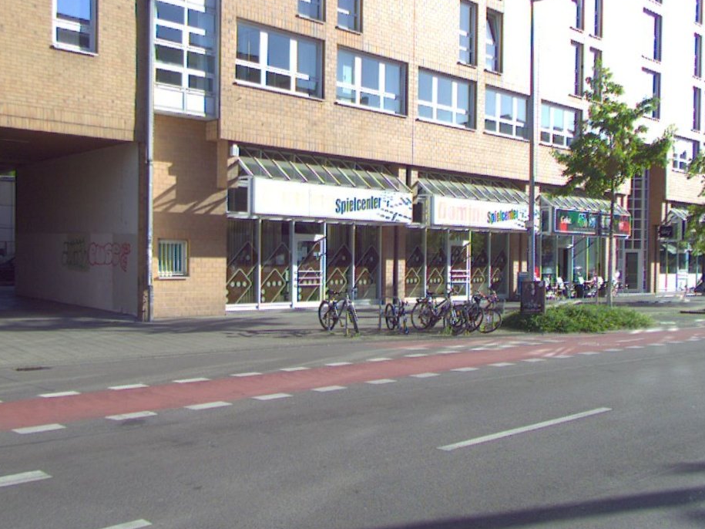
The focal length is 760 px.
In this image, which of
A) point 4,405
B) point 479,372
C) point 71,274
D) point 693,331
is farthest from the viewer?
point 71,274

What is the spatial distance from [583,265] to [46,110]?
93.5 feet

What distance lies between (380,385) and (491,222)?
19.2 m

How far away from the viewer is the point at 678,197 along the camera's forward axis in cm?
4232

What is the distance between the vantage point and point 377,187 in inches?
948

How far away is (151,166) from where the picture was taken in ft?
61.5

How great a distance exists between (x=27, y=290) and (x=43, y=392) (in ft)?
53.2

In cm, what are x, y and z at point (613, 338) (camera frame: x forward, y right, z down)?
(1791, 584, 160)

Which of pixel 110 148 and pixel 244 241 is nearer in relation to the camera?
pixel 110 148

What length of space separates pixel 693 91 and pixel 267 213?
95.6 feet

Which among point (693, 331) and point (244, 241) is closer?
point (693, 331)

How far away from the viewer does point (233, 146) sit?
2079 cm

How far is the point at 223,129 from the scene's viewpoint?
67.3ft

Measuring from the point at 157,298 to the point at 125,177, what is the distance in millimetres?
3133

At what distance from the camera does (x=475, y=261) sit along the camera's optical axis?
30406mm

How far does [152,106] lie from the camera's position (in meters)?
18.8

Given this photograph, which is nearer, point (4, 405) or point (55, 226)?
point (4, 405)

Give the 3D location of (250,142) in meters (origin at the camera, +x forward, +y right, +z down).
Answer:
(22.02, -2.98, -3.42)

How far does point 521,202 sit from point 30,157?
1779 centimetres

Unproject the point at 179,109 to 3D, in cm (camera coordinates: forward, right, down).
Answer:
(1973, -456, -390)

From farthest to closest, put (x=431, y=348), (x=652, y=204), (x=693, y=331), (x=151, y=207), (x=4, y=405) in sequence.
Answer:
(x=652, y=204) → (x=693, y=331) → (x=151, y=207) → (x=431, y=348) → (x=4, y=405)

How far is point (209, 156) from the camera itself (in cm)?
2095

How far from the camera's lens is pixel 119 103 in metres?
18.3
